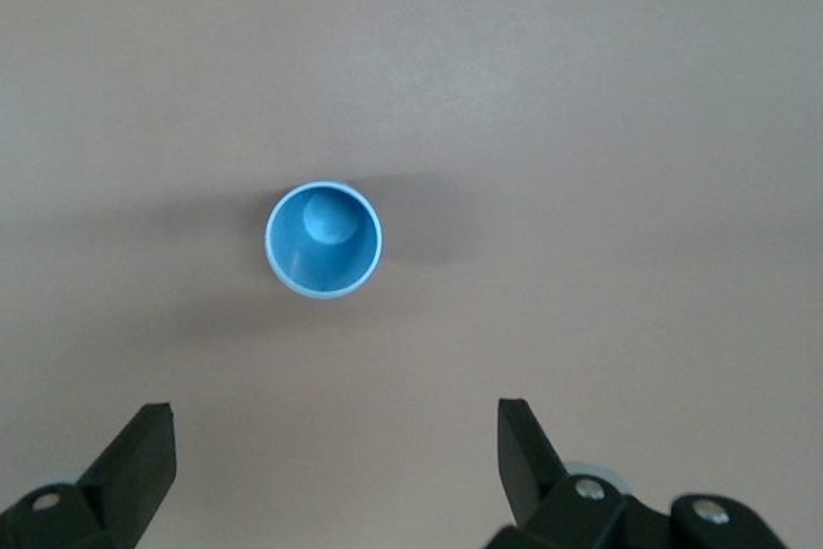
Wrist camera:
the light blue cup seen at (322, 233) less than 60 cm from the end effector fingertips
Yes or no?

yes

